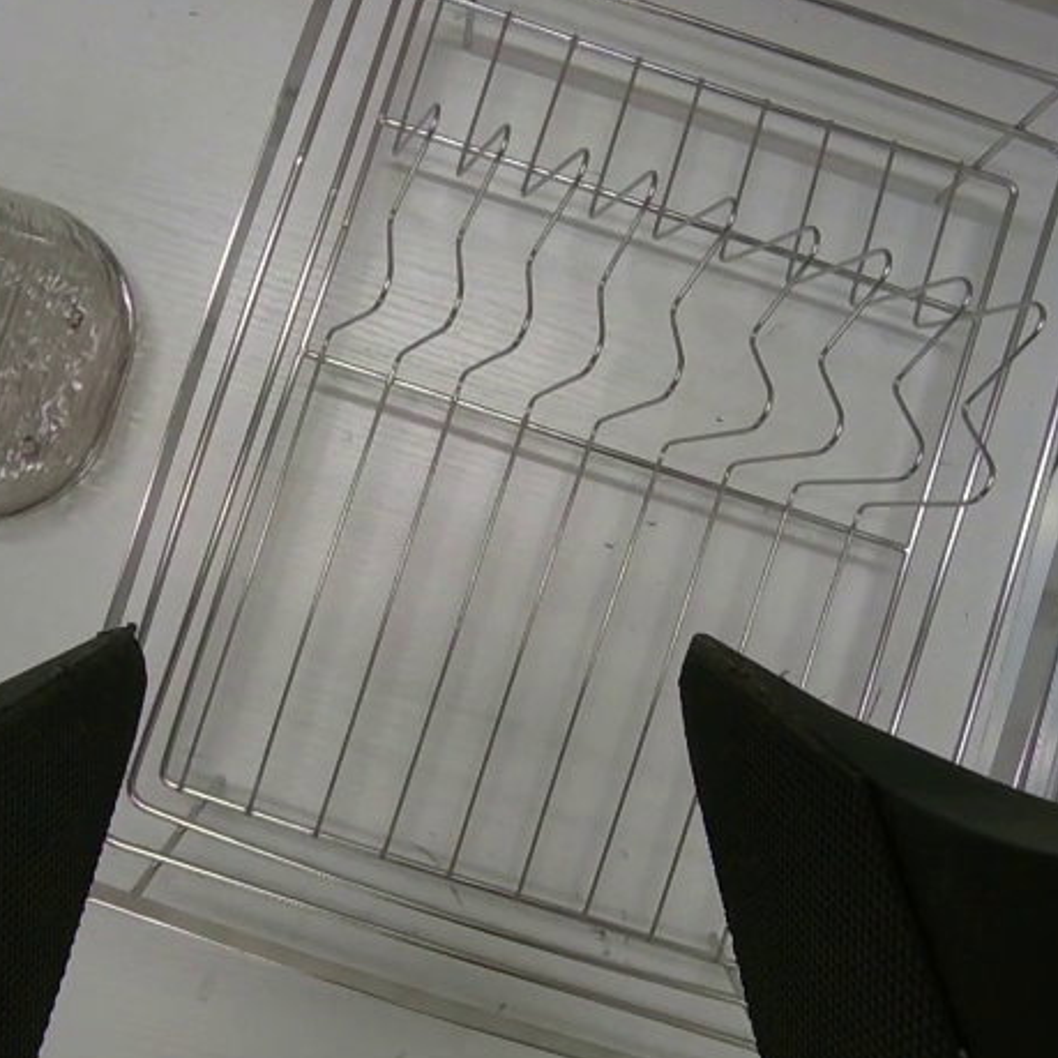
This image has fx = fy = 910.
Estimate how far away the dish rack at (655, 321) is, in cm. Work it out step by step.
Physical size ≈ 40.9 cm
Opposite edges: (173, 417), (1042, 587)
Apparent size = √((1042 − 173)² + (587 − 417)²) = 885 px
Depth = focal length × physical size / apparent size = 910 × 40.9 / 885 = 42.1 cm
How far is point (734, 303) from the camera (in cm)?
41.2
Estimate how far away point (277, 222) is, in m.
0.411
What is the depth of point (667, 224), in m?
0.413
